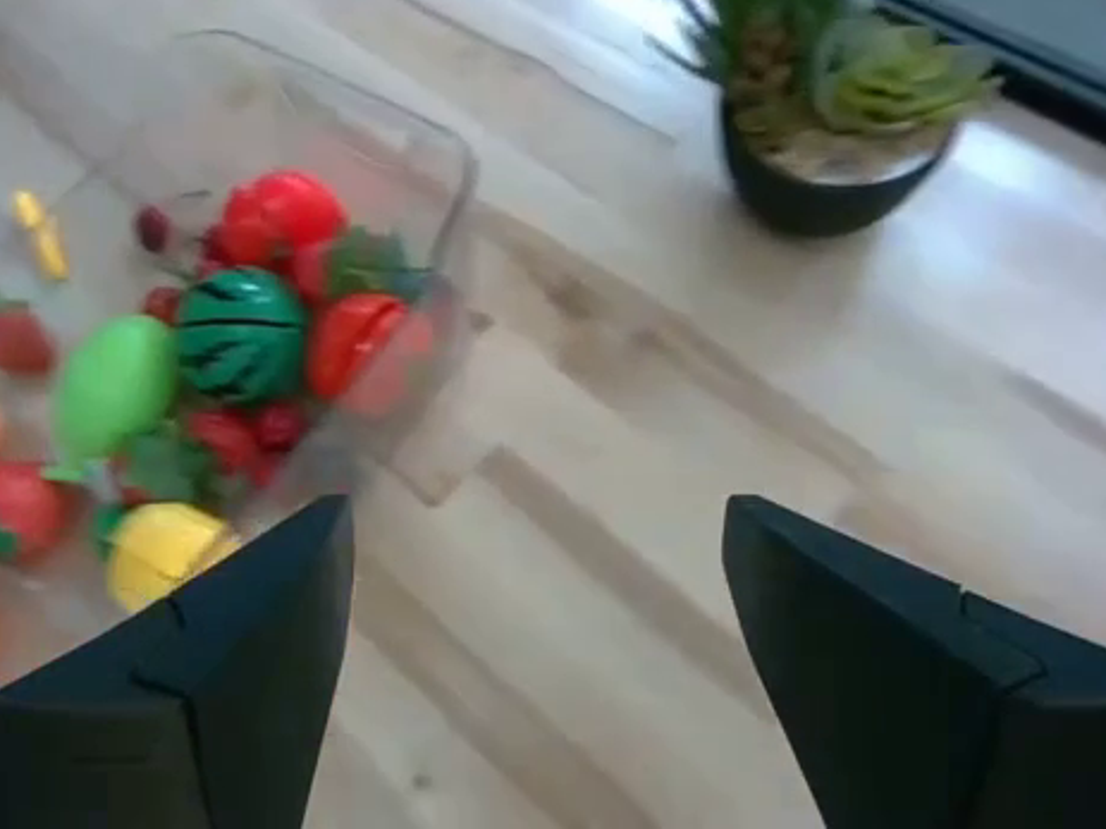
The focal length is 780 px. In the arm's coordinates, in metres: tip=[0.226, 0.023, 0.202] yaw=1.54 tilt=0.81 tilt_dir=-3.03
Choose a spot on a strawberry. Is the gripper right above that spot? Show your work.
Strawberry: at (15, 342)
Spot straight below the gripper: (600, 681)
Gap right in the picture ≈ -0.278 m
Gap up in the picture ≈ 0.161 m
Picture right, in the arm's axes = (cos(yaw), sin(yaw)) = (cos(1.54), sin(1.54)) = (0.031, 1.000)
Picture up, in the arm's axes = (-sin(yaw), cos(yaw)) = (-1.000, 0.031)
Move = gap right · picture right + gap up · picture up = -0.278 · (0.031, 1.000) + 0.161 · (-1.000, 0.031) = (-0.170, -0.273) m
New position = tip + move = (0.226, 0.023) + (-0.170, -0.273) = (0.056, -0.250) m
Length of the move = √((-0.170)² + (-0.273)²) = 0.322 m
Lined up (within 0.02 m)? 0.322 ≥ 0.02, so no
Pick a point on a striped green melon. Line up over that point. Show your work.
Striped green melon: at (242, 318)
Spot straight below the gripper: (600, 681)
Gap right in the picture ≈ -0.141 m
Gap up in the picture ≈ 0.143 m
Picture right, in the arm's axes = (cos(yaw), sin(yaw)) = (cos(1.54), sin(1.54)) = (0.031, 1.000)
Picture up, in the arm's axes = (-sin(yaw), cos(yaw)) = (-1.000, 0.031)
Move = gap right · picture right + gap up · picture up = -0.141 · (0.031, 1.000) + 0.143 · (-1.000, 0.031) = (-0.147, -0.137) m
New position = tip + move = (0.226, 0.023) + (-0.147, -0.137) = (0.079, -0.114) m
Length of the move = √((-0.147)² + (-0.137)²) = 0.201 m
Lined up before the move (within 0.02 m)? 0.201 ≥ 0.02, so no
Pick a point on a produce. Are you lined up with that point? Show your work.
Produce: at (115, 388)
Spot straight below the gripper: (600, 681)
Gap right in the picture ≈ -0.200 m
Gap up in the picture ≈ 0.118 m
Picture right, in the arm's axes = (cos(yaw), sin(yaw)) = (cos(1.54), sin(1.54)) = (0.031, 1.000)
Picture up, in the arm's axes = (-sin(yaw), cos(yaw)) = (-1.000, 0.031)
Move = gap right · picture right + gap up · picture up = -0.200 · (0.031, 1.000) + 0.118 · (-1.000, 0.031) = (-0.124, -0.196) m
New position = tip + move = (0.226, 0.023) + (-0.124, -0.196) = (0.102, -0.173) m
Length of the move = √((-0.124)² + (-0.196)²) = 0.232 m
Lined up (within 0.02 m)? 0.232 ≥ 0.02, so no
